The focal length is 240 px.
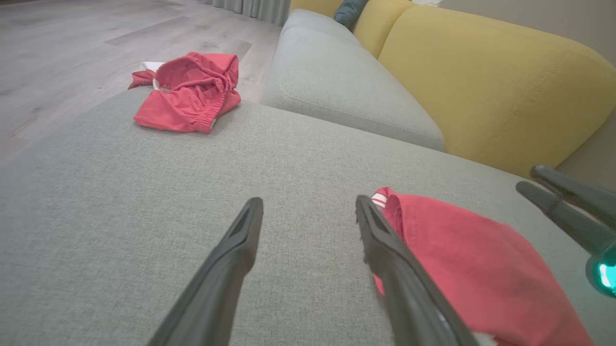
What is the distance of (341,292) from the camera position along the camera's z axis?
0.203 meters

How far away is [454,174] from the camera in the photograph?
0.421 m

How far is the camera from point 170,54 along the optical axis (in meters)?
1.415

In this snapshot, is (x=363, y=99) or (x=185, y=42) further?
(x=185, y=42)

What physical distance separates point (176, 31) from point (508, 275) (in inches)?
92.96

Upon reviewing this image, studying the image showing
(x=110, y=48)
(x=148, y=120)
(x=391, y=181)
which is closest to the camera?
(x=148, y=120)

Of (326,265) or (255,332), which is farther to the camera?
(326,265)

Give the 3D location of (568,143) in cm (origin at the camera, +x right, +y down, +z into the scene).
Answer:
(73.6, -11.3, 62.5)

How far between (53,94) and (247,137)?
107.1 centimetres

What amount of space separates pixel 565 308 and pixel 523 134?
0.584 m

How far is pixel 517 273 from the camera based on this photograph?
8.30 inches

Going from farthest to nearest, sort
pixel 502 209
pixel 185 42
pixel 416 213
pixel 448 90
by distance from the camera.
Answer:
pixel 185 42 > pixel 448 90 > pixel 502 209 > pixel 416 213

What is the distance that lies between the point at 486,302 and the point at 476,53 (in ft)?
2.756

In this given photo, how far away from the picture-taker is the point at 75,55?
1102 millimetres

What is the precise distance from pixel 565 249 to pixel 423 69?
2.884ft

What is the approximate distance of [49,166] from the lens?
219mm

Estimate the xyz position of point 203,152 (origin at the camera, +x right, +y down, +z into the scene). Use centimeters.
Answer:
(-12.5, -3.7, 28.0)

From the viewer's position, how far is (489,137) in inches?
25.46

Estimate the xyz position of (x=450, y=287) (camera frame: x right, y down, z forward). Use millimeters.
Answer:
(126, 92, 204)

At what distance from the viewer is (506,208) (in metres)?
0.376

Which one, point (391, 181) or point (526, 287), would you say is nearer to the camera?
point (526, 287)

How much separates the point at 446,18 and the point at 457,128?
1.871 feet

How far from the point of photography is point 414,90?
1.010m
